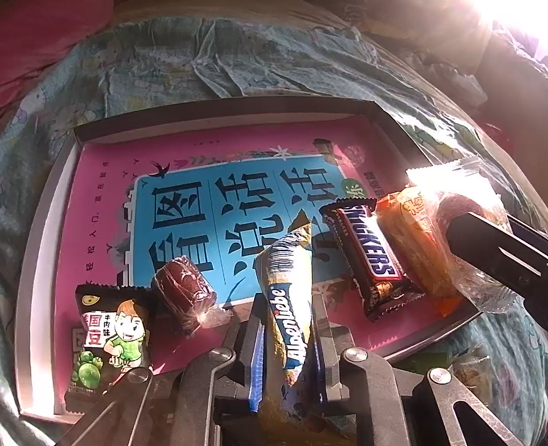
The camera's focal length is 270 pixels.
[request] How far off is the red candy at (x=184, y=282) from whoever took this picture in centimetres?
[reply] 12.4
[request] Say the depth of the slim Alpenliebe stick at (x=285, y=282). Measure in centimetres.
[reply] 10.6
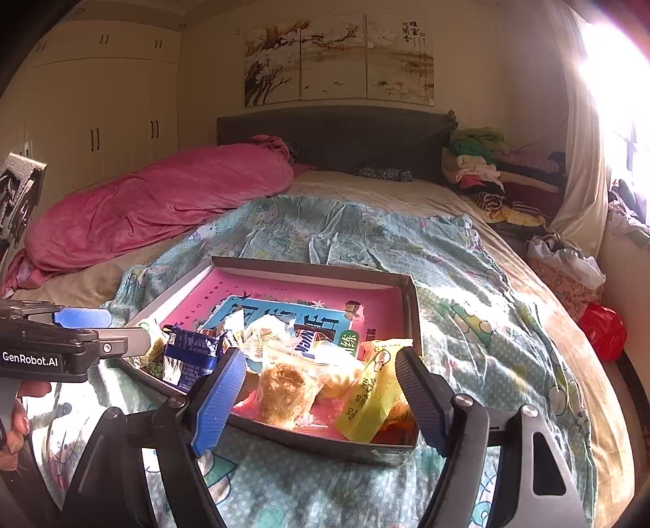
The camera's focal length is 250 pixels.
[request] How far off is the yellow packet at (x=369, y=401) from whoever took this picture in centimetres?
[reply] 15.6
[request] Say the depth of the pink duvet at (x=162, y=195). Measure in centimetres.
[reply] 57.9
